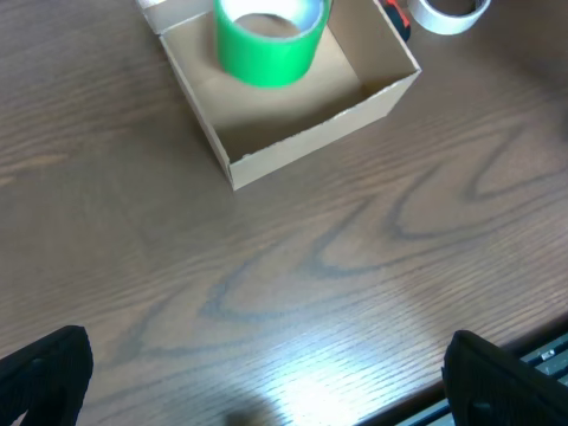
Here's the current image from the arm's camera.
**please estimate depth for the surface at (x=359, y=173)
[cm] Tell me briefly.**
The depth is 42.6 centimeters.

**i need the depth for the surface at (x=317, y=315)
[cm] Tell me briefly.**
Estimated at 39.8 centimeters.

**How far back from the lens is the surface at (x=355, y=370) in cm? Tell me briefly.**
39.2 centimeters, roughly.

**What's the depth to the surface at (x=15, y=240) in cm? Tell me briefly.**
38.9 centimeters from the camera.

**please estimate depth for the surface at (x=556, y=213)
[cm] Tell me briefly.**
43.3 centimeters from the camera.

